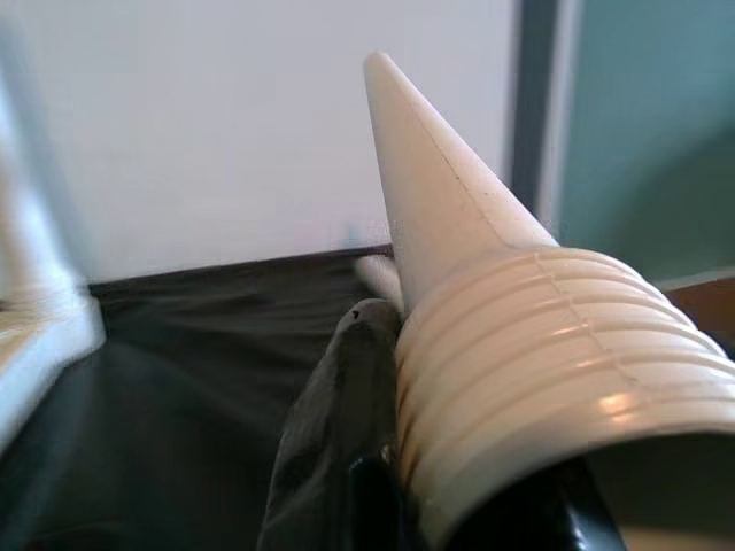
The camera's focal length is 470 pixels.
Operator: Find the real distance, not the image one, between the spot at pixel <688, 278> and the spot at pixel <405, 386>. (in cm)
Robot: Around 97.8 cm.
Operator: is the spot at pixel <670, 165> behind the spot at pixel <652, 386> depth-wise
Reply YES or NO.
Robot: YES
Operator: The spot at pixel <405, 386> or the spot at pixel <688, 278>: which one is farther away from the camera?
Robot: That would be the spot at pixel <688, 278>.
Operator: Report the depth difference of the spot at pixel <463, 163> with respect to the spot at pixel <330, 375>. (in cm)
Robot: That's about 3.5 cm.
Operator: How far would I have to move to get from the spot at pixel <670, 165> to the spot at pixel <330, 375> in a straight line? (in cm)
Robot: Around 92.7 cm.
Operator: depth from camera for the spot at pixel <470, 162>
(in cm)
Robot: Around 10.3 cm.
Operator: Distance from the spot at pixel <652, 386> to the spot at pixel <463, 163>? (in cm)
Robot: Roughly 5.9 cm.
